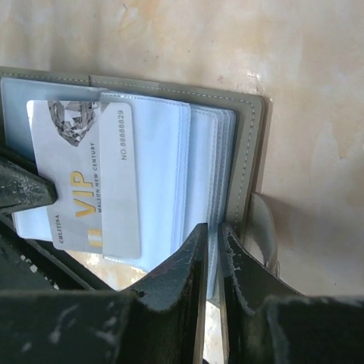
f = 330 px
The white VIP credit card located at (85, 182) sideways from the fingers: how far?
A: right by 7cm B: left by 7cm
B: left by 7cm
What's the approach distance from the fingertips to the white VIP credit card located at (85, 182)?
A: 3cm B: 2cm
A: 3cm
